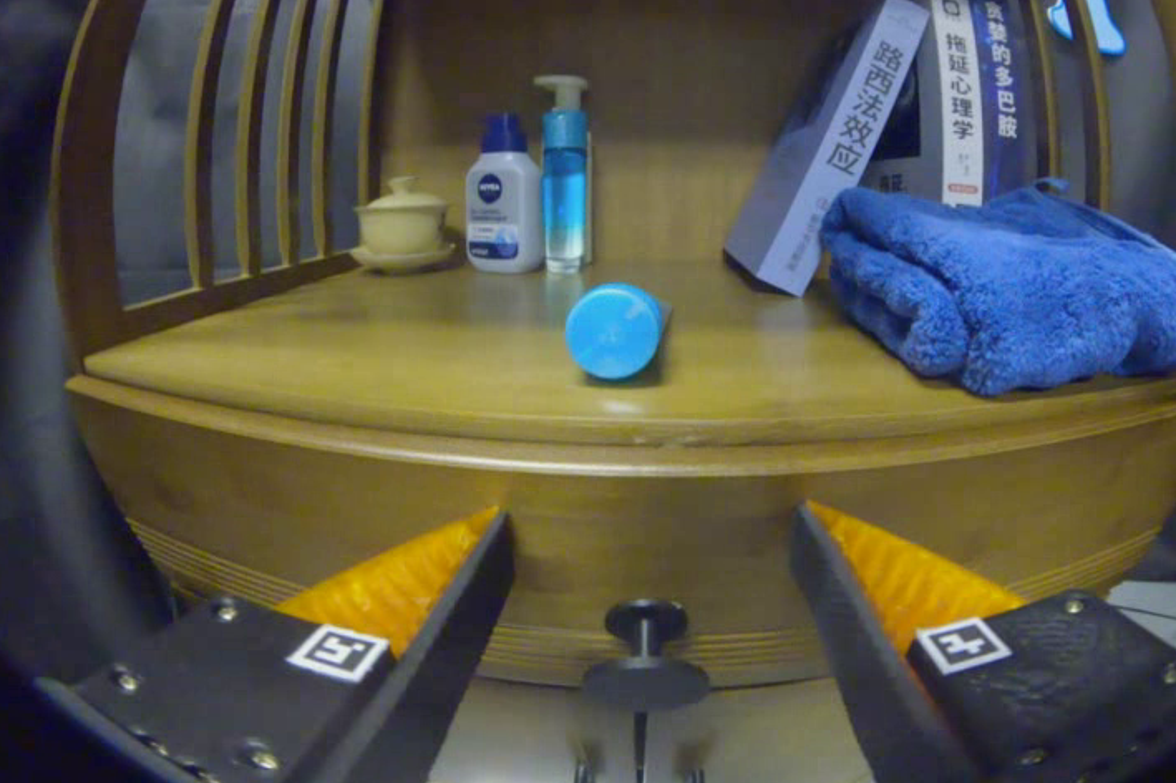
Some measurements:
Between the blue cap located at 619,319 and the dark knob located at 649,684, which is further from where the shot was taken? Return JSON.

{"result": "blue cap"}

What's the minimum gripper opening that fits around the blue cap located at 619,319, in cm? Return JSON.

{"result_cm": 3.1}

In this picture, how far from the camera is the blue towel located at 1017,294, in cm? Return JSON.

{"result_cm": 15.1}

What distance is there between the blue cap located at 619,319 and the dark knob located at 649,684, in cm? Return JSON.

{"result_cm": 12.8}

